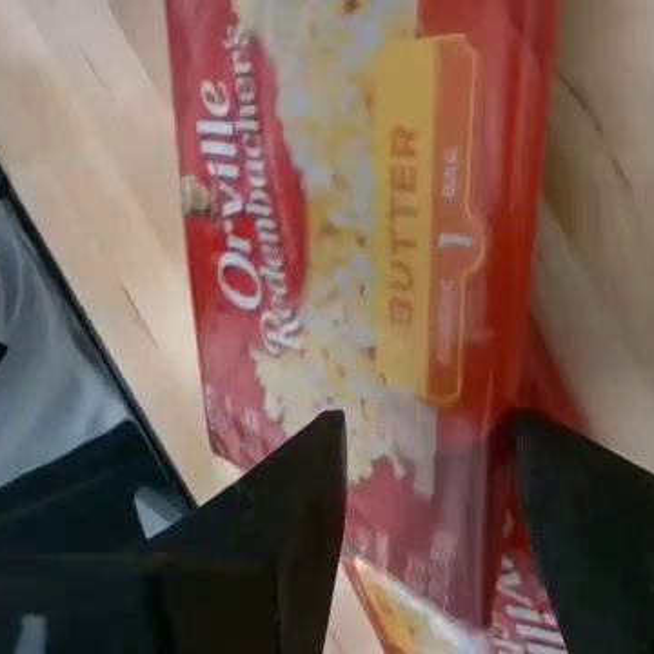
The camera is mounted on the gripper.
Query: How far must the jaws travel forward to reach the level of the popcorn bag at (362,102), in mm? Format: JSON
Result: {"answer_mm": 14}
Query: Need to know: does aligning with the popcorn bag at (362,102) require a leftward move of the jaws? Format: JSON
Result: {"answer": true}
